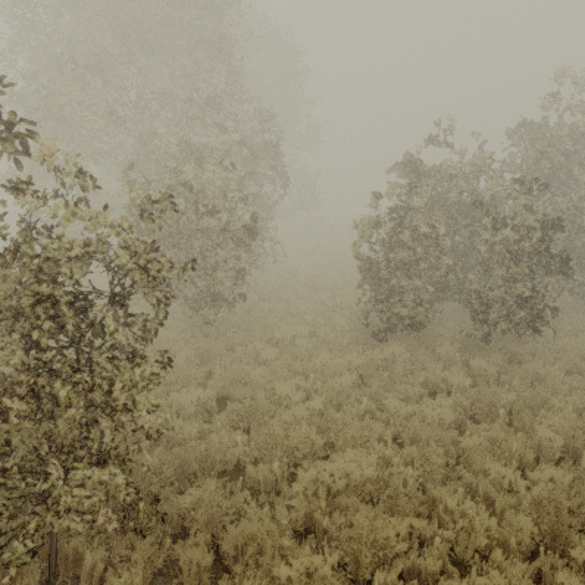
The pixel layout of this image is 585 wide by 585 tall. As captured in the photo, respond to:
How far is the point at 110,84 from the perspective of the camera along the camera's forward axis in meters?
17.7

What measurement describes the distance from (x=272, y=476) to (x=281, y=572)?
90.9 inches

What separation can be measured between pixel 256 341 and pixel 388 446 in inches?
174

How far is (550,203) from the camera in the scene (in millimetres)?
13714

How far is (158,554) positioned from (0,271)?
119 inches

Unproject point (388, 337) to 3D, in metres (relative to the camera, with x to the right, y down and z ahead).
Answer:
(2.59, 1.18, 12.26)

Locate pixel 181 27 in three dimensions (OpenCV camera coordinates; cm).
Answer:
(-374, -915, 1650)

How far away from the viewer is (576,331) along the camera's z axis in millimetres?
12769

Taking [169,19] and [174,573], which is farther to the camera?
[169,19]

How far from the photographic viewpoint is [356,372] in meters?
9.64

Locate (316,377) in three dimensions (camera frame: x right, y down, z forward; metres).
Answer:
(0.54, 1.72, 9.62)

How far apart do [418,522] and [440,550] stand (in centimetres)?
38

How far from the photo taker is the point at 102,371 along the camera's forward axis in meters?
4.78

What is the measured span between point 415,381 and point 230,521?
482 centimetres

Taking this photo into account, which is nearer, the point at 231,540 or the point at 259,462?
the point at 231,540

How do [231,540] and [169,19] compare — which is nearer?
[231,540]

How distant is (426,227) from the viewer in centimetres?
1015

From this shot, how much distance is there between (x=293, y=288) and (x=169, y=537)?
11.9 meters

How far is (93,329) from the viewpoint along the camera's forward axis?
477 cm

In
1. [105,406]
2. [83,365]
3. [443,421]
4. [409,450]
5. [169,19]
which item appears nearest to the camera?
[105,406]

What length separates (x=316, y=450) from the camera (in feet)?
23.0

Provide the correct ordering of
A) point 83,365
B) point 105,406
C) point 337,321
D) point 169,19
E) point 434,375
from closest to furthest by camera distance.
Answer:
1. point 105,406
2. point 83,365
3. point 434,375
4. point 337,321
5. point 169,19

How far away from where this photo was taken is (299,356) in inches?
427
